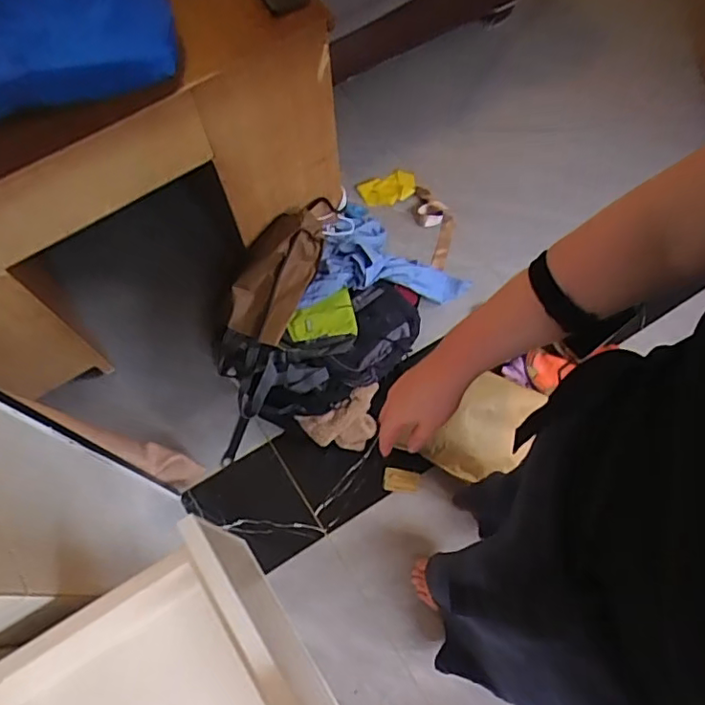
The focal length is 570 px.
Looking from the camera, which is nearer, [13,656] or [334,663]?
[13,656]

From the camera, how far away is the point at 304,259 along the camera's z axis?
153.5 cm

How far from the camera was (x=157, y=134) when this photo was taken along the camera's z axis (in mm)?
1162

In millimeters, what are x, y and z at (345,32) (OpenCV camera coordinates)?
(-14, -861, 1626)

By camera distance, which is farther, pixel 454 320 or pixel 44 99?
pixel 454 320

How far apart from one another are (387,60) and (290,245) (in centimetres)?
82.7

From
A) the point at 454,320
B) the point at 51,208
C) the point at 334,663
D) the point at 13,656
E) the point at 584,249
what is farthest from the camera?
the point at 454,320

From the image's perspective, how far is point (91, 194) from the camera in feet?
3.832

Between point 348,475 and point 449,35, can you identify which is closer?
point 348,475

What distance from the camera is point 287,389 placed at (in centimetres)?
144.7

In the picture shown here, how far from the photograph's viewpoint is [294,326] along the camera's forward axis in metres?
1.528

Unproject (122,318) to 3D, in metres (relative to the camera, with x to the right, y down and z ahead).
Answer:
(-0.600, -0.087, 1.555)

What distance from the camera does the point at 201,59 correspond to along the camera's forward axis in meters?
1.166

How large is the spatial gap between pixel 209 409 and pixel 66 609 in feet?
3.316

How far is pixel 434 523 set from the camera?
4.613ft

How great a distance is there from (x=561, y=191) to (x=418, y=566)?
1.129 meters

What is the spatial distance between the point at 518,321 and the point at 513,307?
1.5cm

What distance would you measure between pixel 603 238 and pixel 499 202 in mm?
1305

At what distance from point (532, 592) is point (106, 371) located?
1.404 metres

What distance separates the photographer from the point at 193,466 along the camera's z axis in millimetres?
1486

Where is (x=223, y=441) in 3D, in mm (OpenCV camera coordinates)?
(-359, 252, 1619)

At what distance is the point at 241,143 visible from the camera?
1.351m

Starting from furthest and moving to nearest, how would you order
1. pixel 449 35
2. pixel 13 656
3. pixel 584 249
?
1. pixel 449 35
2. pixel 13 656
3. pixel 584 249
